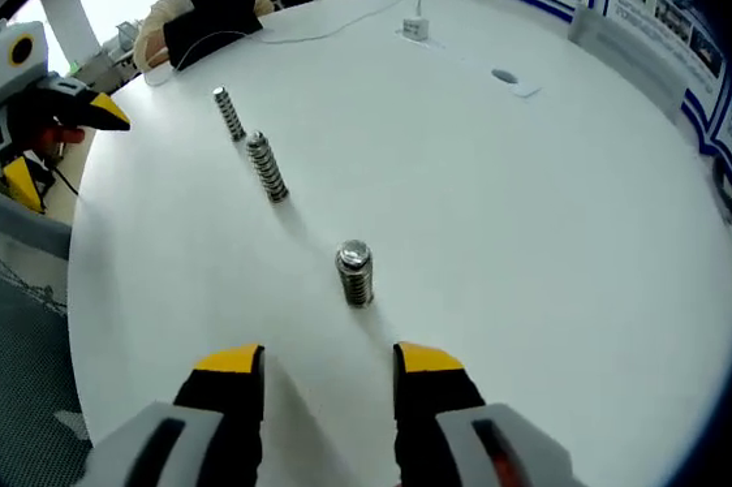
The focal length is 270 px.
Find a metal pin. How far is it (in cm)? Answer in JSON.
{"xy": [354, 261], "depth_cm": 10.7}
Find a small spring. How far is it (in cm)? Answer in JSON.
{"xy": [222, 97], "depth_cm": 22.0}
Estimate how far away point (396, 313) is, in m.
0.147
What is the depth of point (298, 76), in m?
0.328
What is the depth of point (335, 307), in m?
0.155
